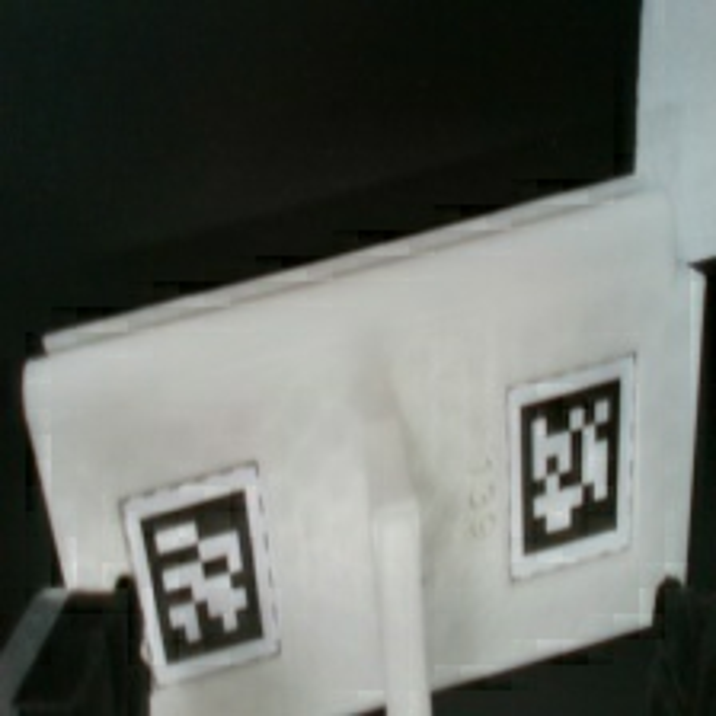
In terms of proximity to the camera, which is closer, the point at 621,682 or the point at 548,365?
the point at 548,365

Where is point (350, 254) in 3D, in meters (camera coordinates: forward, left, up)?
(0.104, 0.003, 0.011)

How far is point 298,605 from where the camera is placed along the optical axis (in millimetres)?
104

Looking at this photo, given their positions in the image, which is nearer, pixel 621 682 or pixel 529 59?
pixel 529 59

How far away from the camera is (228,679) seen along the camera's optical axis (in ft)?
0.347

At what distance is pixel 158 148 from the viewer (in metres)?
0.097

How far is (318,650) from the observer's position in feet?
0.349

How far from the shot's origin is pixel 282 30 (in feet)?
0.310

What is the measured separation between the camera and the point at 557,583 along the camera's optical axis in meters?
0.108

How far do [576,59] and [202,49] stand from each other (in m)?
0.072

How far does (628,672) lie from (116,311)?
13.3 centimetres

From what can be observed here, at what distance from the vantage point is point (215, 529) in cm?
9.9

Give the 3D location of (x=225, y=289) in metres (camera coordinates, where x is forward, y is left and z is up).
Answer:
(0.101, 0.027, 0.007)

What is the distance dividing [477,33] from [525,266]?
2.7cm

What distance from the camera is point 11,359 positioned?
10.3 centimetres

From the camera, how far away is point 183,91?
9.5 cm

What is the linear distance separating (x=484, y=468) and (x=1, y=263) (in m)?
0.098

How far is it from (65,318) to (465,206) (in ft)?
0.268

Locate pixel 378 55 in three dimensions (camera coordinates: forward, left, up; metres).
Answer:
(0.097, -0.003, 0.032)
